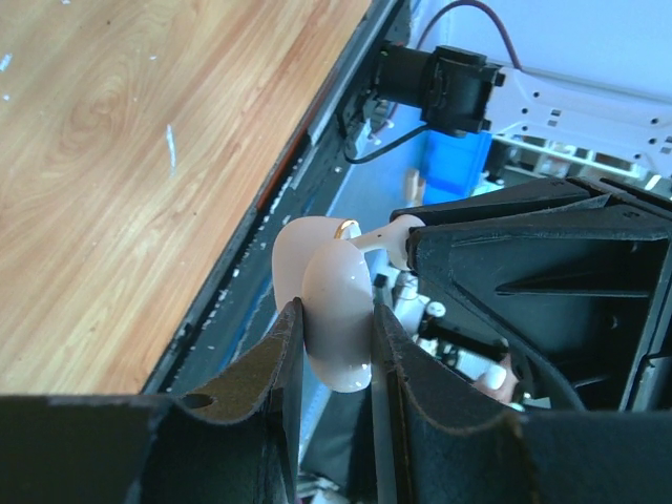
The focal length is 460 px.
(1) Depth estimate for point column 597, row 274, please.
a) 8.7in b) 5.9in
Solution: b
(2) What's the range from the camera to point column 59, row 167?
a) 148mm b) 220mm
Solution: b
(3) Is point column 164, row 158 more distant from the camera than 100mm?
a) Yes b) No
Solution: a
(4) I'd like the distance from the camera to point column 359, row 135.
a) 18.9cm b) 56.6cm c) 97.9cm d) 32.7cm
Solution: b
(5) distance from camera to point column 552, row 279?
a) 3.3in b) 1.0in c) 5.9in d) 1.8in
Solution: c
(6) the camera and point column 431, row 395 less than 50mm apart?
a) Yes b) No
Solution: b
